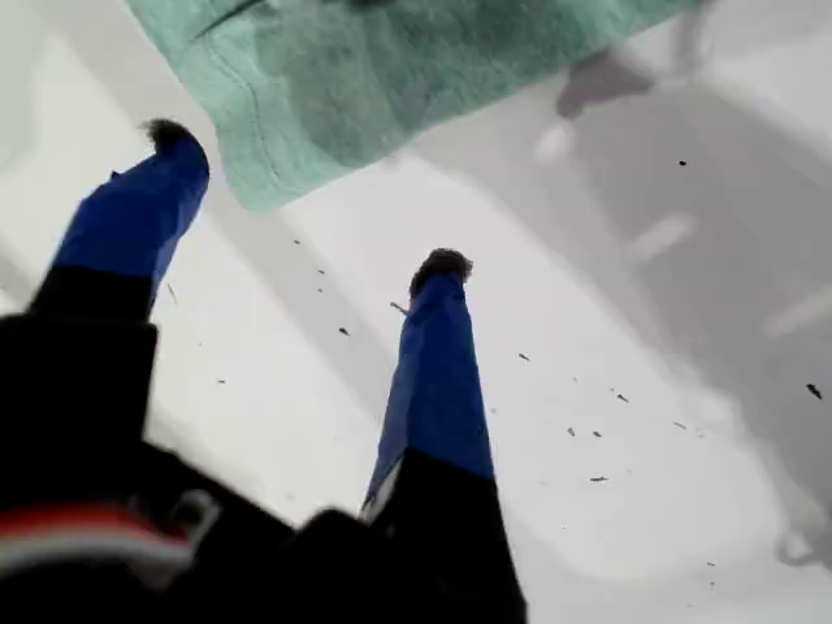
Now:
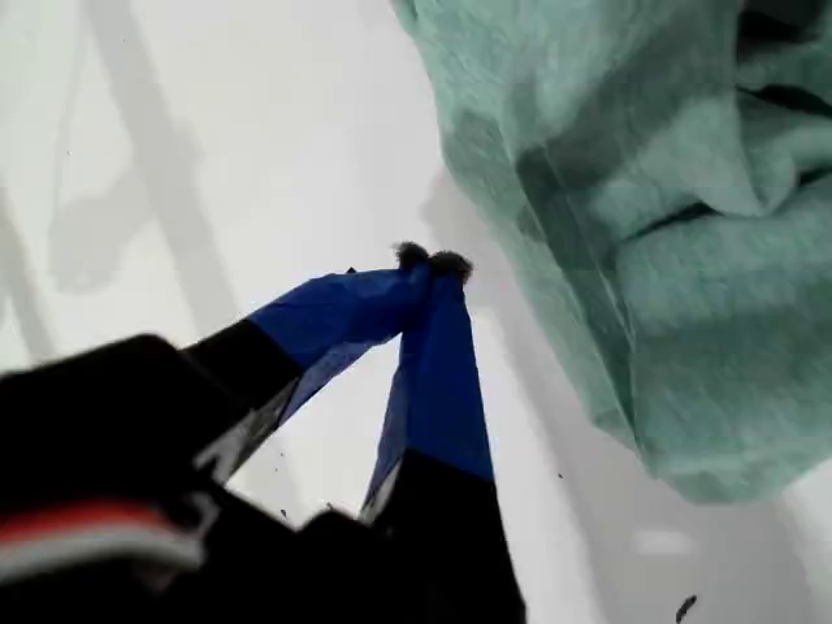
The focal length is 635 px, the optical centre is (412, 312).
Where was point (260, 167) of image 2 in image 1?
out of view
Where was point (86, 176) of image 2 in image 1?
out of view
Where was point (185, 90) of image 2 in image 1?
out of view
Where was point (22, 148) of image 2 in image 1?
out of view
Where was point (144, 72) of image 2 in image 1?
out of view
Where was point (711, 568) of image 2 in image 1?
out of view
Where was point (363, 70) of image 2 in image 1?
out of view
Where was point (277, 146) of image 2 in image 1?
out of view
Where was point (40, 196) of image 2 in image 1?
out of view
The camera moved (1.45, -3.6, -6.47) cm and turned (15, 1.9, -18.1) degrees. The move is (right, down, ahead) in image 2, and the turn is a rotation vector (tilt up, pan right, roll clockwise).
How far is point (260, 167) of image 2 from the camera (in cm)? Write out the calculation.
Same point in image 1: out of view, so can't triangulate
Estimated depth ~ 24.9 cm
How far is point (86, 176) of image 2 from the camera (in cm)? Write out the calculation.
Same point in image 1: out of view, so can't triangulate
Estimated depth ~ 30.8 cm
